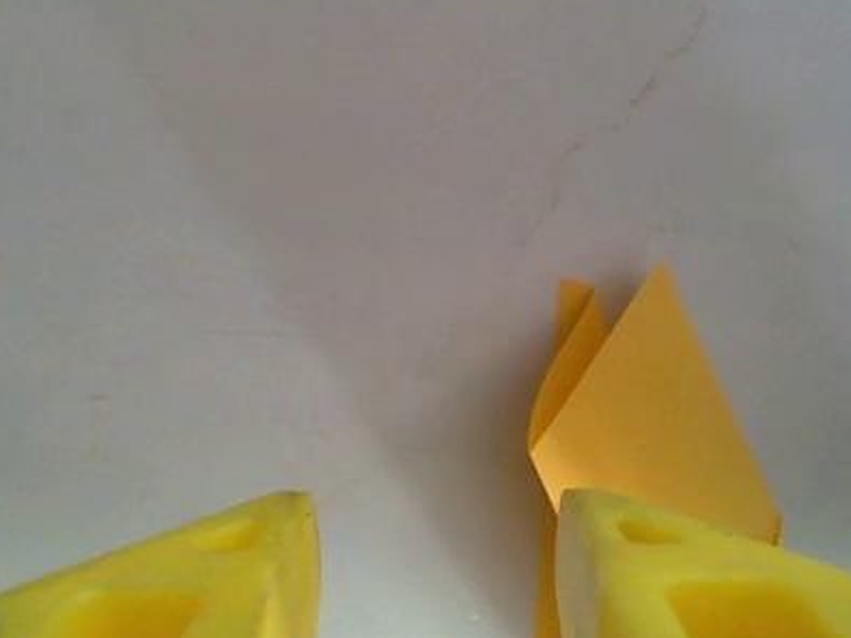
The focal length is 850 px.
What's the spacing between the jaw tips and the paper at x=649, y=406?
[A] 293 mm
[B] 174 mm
[B] 174 mm
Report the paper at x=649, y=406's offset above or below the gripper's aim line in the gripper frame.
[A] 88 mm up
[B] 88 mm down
[B] 88 mm down
